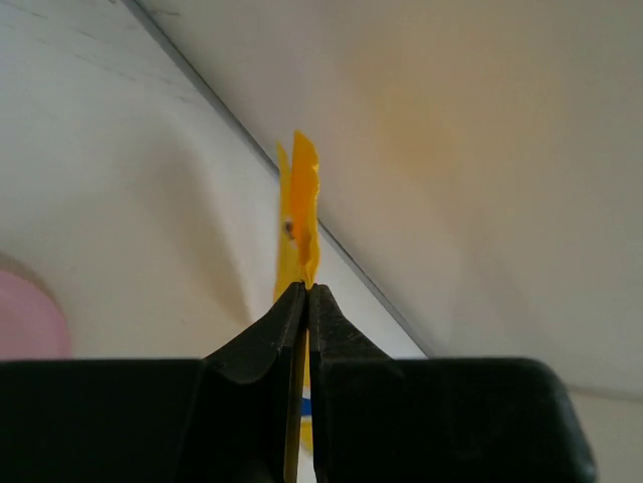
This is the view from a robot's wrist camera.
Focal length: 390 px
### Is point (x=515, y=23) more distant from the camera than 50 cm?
no

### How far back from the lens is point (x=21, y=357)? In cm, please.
Its depth is about 40.9 cm.

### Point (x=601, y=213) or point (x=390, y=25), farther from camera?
Point (x=601, y=213) sits farther back.

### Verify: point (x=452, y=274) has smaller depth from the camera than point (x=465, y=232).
no

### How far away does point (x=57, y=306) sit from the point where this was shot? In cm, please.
Point (x=57, y=306) sits about 43.4 cm away.

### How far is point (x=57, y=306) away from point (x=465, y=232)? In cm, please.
It's about 55.4 cm.

